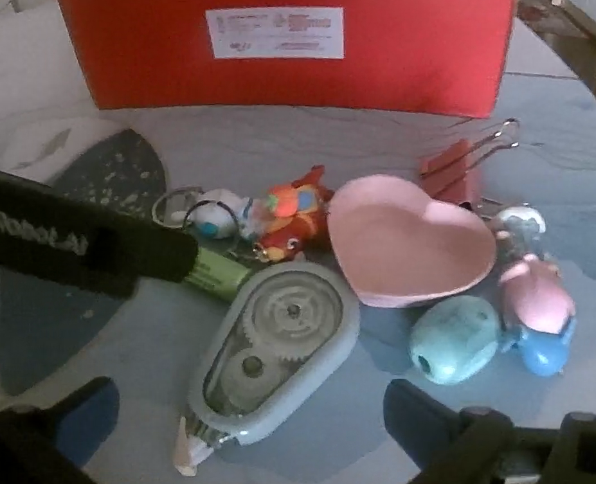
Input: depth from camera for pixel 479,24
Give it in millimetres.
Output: 230 mm
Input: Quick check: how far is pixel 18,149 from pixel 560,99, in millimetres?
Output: 389 mm
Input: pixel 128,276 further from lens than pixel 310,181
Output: No
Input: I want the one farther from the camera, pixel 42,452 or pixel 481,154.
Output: Pixel 481,154
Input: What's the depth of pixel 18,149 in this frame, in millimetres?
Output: 292 mm
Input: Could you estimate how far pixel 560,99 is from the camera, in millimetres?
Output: 301 mm
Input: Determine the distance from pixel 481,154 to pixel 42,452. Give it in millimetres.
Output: 254 mm
